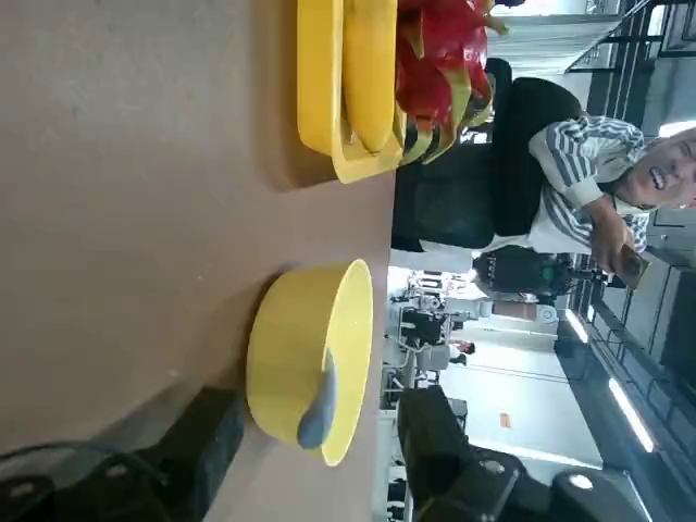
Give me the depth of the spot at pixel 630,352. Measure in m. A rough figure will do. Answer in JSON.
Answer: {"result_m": 5.50}
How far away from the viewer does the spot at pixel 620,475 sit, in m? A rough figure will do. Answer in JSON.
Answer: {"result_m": 5.19}
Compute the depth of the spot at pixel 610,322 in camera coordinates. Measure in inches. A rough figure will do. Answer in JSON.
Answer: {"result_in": 235}
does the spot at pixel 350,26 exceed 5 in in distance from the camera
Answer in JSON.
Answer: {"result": true}
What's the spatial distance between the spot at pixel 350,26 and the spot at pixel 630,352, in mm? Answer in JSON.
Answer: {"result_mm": 6525}
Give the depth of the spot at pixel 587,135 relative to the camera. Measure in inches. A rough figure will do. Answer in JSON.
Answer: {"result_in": 40}
